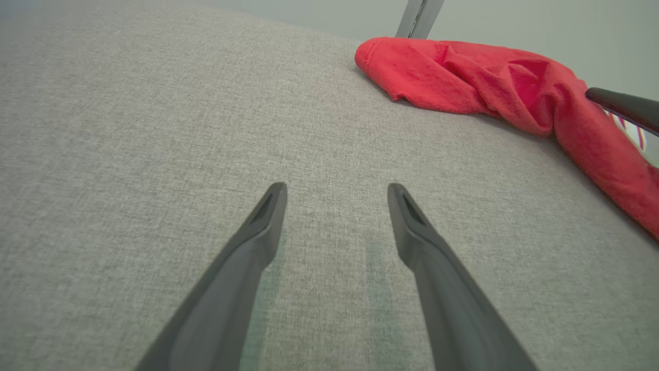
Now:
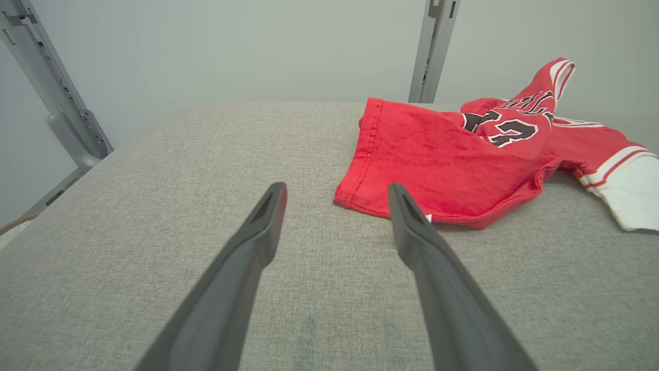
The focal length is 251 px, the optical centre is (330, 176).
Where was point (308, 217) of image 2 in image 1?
[225, 171]
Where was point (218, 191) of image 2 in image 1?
[88, 111]
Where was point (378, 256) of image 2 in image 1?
[322, 245]
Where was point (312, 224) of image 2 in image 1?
[229, 184]
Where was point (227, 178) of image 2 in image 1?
[111, 94]
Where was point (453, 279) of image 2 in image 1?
on the gripper
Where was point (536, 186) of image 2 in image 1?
moved
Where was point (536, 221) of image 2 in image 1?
[530, 216]
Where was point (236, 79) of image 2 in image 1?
out of view
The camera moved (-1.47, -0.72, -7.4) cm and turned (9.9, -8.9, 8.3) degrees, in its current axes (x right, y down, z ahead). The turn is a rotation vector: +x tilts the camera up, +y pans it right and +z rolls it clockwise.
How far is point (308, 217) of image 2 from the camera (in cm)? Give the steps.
In image 1: (225, 171)
Lens distortion: small
Corrected for the turn = (225, 171) rotated by (-9.9, 8.9, -8.3) degrees = (270, 226)
Parallax in x = 270 - 308 = -38 px
Pixels from centre = 270 - 330 = -60 px
Depth = (focal length * move right - pixels from centre * move ahead) / parallax = (251 * (-1.47) - (-60) * (-7.4)) / (-38) = (-368.97 - 444) / (-38) = -812.97 / (-38) = 21.4 cm
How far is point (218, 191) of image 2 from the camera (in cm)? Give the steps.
In image 1: (88, 111)
Lens distortion: too large to triangulate
Depth by eye ~ 24.2 cm
